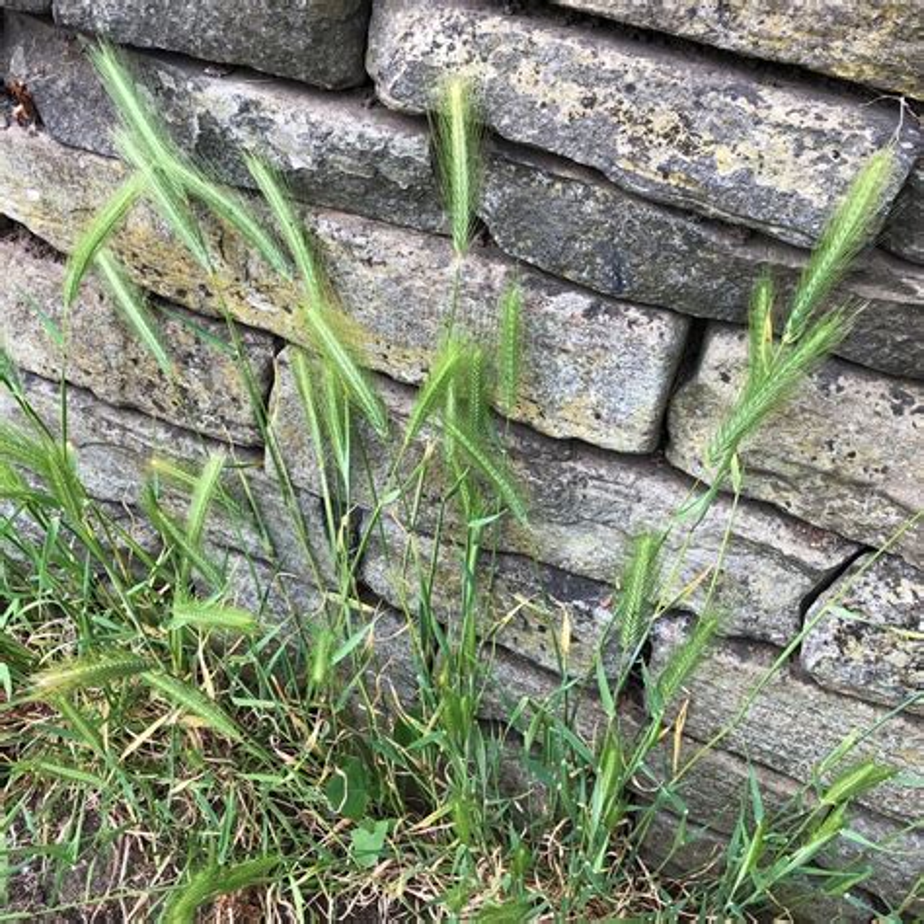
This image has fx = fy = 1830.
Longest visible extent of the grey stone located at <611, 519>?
About 0.340 meters, I think.
